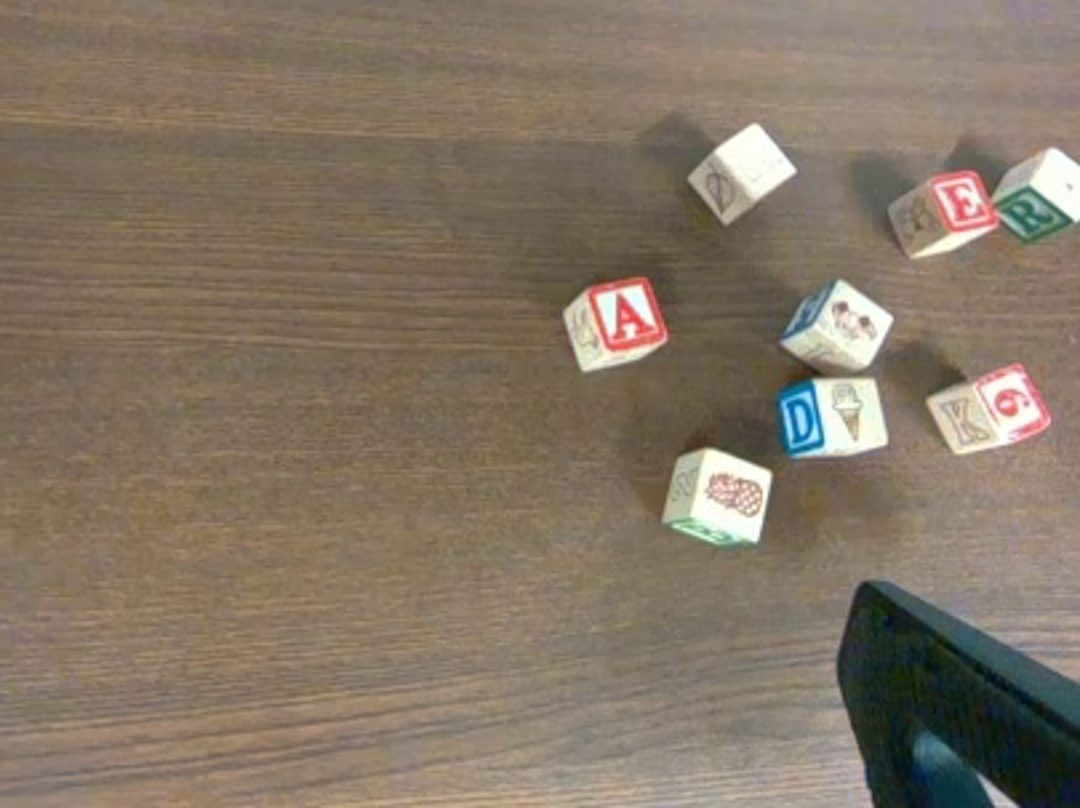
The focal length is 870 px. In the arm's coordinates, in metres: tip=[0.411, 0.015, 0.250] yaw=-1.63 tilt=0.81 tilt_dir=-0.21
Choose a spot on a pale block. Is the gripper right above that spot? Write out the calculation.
Pale block: at (721, 486)
Where the gripper would land: (316, 636)
Error right in the image ≈ 0.160 m
Error up in the image ≈ 0.060 m
Image right, in the arm's axes = (cos(yaw), sin(yaw)) = (cos(-1.63), sin(-1.63)) = (-0.059, -0.998)
Image up, in the arm's axes = (-sin(yaw), cos(yaw)) = (0.998, -0.059)
Move = error right × image right + error up × image up = 0.160 × (-0.059, -0.998) + 0.060 × (0.998, -0.059) = (0.050, -0.163) m
Target = tip + move = (0.411, 0.015) + (0.050, -0.163) = (0.461, -0.148) m
Distance to move = √(0.050² + (-0.163)²) = 0.170 m
Lined up (within 0.02 m)? 0.170 ≥ 0.02, so no
